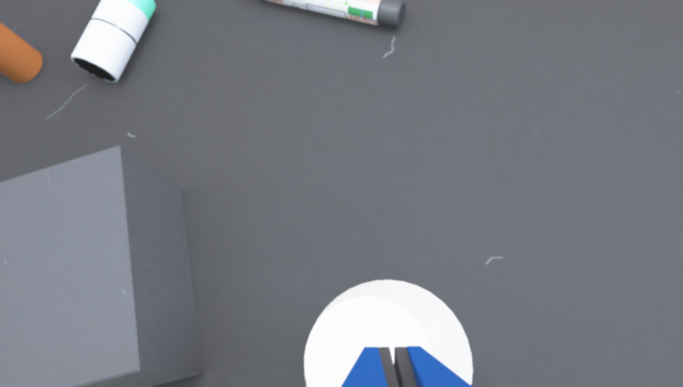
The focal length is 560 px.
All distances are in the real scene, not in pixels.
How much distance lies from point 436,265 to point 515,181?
5.3cm

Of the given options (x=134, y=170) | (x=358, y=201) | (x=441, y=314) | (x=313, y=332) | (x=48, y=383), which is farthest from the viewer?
(x=358, y=201)

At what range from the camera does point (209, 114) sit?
11.90 inches

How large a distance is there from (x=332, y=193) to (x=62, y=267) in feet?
0.398

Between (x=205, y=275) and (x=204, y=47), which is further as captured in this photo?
(x=204, y=47)

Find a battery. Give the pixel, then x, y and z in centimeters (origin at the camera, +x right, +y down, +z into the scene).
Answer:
[112, 37], at (-12.3, -8.4, 30.4)

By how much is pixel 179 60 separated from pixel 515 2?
0.603 feet

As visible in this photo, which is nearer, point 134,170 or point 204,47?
point 134,170

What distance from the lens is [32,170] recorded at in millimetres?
315

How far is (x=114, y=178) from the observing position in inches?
9.26

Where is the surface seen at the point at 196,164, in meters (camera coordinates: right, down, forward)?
(-0.075, -0.015, 0.294)

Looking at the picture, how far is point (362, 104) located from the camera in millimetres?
285

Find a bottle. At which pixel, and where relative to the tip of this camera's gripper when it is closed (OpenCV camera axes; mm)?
(382, 330), offset (1, 4, 35)

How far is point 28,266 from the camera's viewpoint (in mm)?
230

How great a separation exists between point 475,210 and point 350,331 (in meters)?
0.137

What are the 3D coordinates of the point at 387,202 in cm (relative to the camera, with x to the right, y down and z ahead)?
(2.2, 0.4, 26.7)

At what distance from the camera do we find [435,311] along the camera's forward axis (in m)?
0.160

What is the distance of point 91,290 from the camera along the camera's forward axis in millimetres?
221

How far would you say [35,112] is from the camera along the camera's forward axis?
32.7cm
